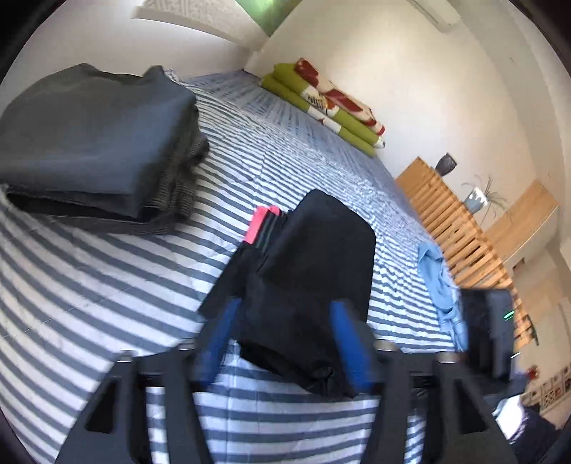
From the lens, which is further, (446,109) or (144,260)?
(446,109)

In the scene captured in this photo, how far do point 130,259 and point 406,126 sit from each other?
2108 millimetres

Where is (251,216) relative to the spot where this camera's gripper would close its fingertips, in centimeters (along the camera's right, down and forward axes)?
(-5.4, -7.6, 19.8)

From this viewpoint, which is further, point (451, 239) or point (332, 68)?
point (332, 68)

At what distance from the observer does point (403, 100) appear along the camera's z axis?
4.506ft

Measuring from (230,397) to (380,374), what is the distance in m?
0.167

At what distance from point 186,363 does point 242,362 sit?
149mm

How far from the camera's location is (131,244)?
19.3 centimetres

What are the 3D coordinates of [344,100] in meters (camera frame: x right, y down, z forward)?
(0.356, -0.899, 1.133)

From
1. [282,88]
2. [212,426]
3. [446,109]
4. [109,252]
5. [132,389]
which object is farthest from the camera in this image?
[446,109]

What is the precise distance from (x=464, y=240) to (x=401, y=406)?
1083mm

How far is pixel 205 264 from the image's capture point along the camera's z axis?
237mm

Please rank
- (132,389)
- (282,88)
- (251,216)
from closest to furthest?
(132,389) < (251,216) < (282,88)

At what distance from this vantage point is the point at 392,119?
151.4 centimetres

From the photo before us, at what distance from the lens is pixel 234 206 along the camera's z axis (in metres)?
0.324

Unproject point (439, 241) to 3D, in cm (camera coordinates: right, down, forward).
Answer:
(76.2, -1.2, 91.3)

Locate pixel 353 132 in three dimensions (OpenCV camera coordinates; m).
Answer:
(0.427, -0.725, 1.251)

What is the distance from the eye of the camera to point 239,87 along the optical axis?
88.5 centimetres

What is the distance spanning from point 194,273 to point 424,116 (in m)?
2.149

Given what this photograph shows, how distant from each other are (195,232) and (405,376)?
25.7 cm

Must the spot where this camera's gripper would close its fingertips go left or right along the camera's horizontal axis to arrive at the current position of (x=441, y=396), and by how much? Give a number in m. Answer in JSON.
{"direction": "right", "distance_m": 0.049}

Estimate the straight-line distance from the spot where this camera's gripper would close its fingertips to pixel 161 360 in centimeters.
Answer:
8.3

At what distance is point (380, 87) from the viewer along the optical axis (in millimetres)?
1322

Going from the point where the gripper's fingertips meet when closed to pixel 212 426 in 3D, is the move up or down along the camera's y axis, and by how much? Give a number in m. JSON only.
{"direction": "down", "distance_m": 0.124}

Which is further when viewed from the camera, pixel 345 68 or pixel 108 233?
pixel 345 68

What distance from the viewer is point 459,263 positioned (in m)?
0.775

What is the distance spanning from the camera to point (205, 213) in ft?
0.928
